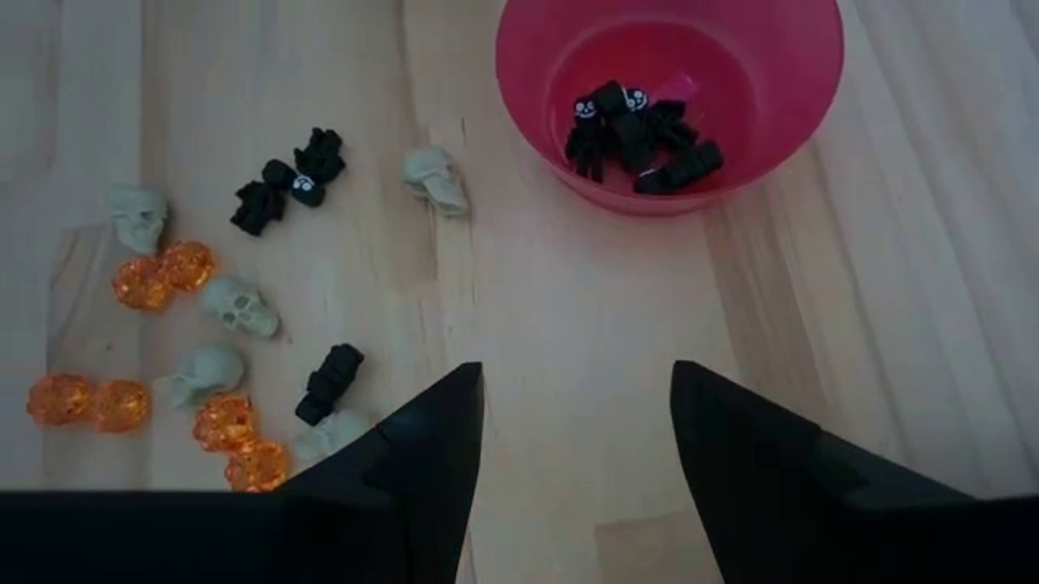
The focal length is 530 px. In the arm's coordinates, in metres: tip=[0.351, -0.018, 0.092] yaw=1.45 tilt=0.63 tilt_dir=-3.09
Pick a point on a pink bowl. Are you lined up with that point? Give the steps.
Pink bowl: pixel (763, 114)
Going straight down, the gripper lands at: (585, 408)
Error right in the image ≈ 0.076 m
Error up in the image ≈ 0.116 m
Image right, in the arm's axes = (cos(yaw), sin(yaw)) = (cos(1.45), sin(1.45)) = (0.121, 0.993)
Image up, in the arm's axes = (-sin(yaw), cos(yaw)) = (-0.993, 0.121)
Move = error right * image right + error up * image up = 0.076 * (0.121, 0.993) + 0.116 * (-0.993, 0.121) = (-0.106, 0.090) m
New position = tip + move = (0.351, -0.018) + (-0.106, 0.090) = (0.245, 0.072) m
Length of the move = sqrt((-0.106)^2 + 0.090^2) = 0.139 m
Lined up (within 0.02 m)? 0.139 >= 0.02, so no
